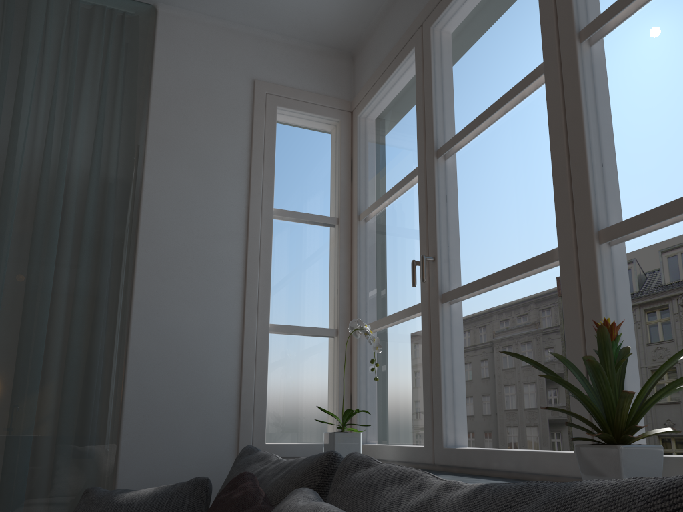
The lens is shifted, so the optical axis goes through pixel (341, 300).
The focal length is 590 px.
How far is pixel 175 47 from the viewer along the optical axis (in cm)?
263

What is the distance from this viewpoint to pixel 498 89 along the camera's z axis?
2527cm

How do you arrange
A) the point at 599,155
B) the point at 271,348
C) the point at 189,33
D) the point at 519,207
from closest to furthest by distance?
1. the point at 189,33
2. the point at 599,155
3. the point at 519,207
4. the point at 271,348

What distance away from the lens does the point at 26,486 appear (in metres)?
2.08

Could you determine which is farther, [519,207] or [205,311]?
[519,207]

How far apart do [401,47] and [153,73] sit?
1074 mm

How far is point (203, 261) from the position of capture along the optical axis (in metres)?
2.48

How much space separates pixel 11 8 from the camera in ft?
7.86

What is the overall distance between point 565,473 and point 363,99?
1990 mm

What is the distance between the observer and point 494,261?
26.8 m

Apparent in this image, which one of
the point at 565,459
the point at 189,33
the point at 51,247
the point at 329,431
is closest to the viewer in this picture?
the point at 565,459

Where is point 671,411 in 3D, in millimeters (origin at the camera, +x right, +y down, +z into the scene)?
(31186, 10469, 55771)

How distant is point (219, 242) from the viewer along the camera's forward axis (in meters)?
2.52

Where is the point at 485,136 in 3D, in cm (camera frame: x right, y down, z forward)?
(637, -724, 2602)

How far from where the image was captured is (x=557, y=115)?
152 centimetres

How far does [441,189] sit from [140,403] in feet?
58.3

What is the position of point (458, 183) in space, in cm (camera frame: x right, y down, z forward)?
(533, -531, 2686)

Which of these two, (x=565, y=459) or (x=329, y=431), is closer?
(x=565, y=459)

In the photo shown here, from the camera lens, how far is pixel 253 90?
8.98ft

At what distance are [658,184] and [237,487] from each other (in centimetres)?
2606

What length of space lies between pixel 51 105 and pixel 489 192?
25.7 m

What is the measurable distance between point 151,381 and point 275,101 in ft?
4.59

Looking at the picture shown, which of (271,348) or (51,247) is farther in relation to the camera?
(271,348)
